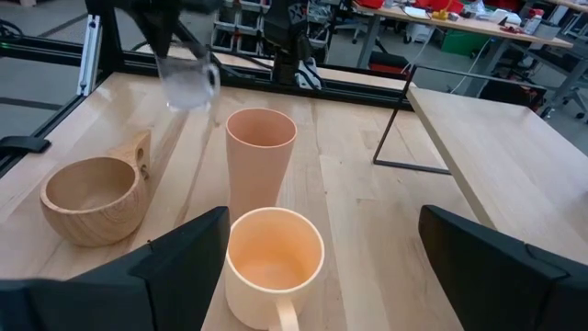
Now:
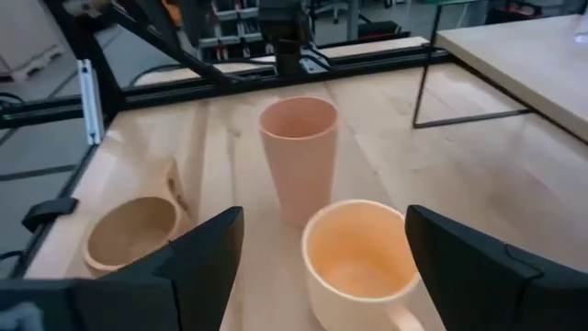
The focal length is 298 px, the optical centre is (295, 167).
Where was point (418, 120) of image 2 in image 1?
[378, 157]
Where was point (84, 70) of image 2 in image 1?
[92, 24]
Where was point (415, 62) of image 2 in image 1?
[398, 105]
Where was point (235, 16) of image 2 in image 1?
[258, 9]
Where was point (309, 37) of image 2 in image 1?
[308, 54]
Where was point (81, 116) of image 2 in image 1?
[77, 65]
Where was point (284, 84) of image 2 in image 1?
[275, 90]
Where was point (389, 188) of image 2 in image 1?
[331, 209]
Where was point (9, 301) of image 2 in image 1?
on the gripper
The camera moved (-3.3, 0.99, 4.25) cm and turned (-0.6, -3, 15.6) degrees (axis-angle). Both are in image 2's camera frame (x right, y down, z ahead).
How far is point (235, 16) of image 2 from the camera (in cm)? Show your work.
Same point in image 1: (258, 9)
Lens distortion: small
Without the rotation = (258, 9) rotated by (0.6, 3, -15.6) degrees = (232, 20)
Parallax in y = 20 - 16 = 4 px, too small to triangulate
Depth: about 199.5 cm
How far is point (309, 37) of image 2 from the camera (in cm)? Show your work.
Same point in image 1: (308, 54)
Lens distortion: small
Without the rotation = (308, 54) rotated by (0.6, 3, -15.6) degrees = (292, 49)
Parallax in x = 292 - 309 = -17 px
Pixels from centre = 292 - 295 = -3 px
Depth = (focal length * move right - pixels from centre * move ahead) / parallax = (298 * (-3.3) - (-3) * 4.25) / (-17) = (-983.4 - (-12.75)) / (-17) = -970.65 / (-17) = 57.1 cm
